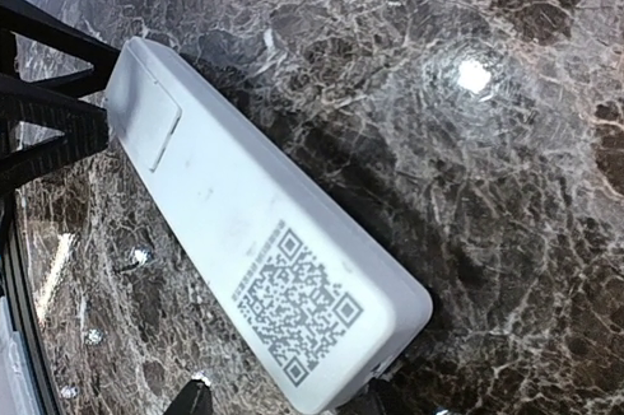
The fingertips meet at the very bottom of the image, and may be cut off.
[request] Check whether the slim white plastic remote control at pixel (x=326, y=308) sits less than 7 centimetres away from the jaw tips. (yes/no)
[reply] Yes.
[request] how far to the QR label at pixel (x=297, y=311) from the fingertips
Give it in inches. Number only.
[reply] 1
